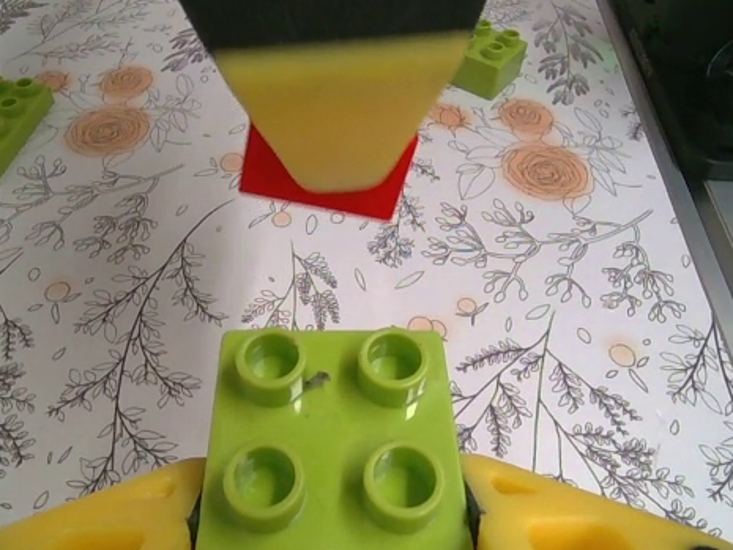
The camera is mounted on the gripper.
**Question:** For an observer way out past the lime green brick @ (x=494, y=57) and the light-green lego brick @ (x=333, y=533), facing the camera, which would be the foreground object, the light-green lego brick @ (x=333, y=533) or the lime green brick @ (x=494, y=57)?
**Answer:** the lime green brick

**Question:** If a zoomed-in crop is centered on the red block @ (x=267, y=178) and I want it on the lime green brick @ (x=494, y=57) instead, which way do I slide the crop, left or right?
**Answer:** right

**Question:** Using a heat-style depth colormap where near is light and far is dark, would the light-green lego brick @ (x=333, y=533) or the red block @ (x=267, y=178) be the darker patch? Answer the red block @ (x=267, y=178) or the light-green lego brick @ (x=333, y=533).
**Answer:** the red block

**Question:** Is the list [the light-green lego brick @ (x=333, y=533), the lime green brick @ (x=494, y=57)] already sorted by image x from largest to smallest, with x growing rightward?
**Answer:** no

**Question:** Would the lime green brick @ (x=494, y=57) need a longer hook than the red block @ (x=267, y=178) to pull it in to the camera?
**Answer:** yes

